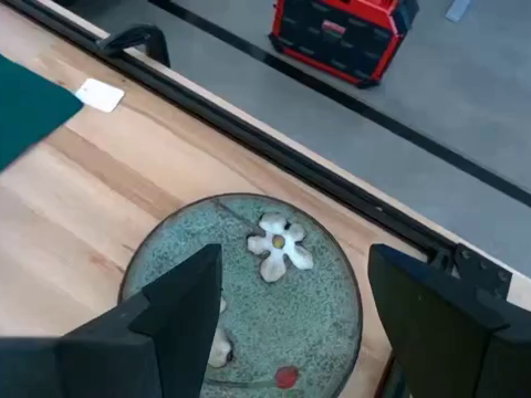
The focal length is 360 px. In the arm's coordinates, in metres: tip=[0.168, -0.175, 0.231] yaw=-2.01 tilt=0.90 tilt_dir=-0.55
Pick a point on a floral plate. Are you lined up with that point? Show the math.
Floral plate: pixel (245, 275)
Where the gripper would land if lowered straight down: (241, 355)
Gap right in the picture ≈ 0.000 m
Gap up in the picture ≈ 0.070 m
Picture right, in the arm's axes = (cos(yaw), sin(yaw)) = (cos(-2.01), sin(-2.01)) = (-0.425, -0.905)
Picture up, in the arm's axes = (-sin(yaw), cos(yaw)) = (0.905, -0.425)
Move = gap right × picture right + gap up × picture up = 0.000 × (-0.425, -0.905) + 0.070 × (0.905, -0.425) = (0.063, -0.030) m
Target = tip + move = (0.168, -0.175) + (0.063, -0.030) = (0.231, -0.205) m
Length of the move = √(0.063² + (-0.030)²) = 0.070 m
Lined up (within 0.02 m)? 0.070 ≥ 0.02, so no
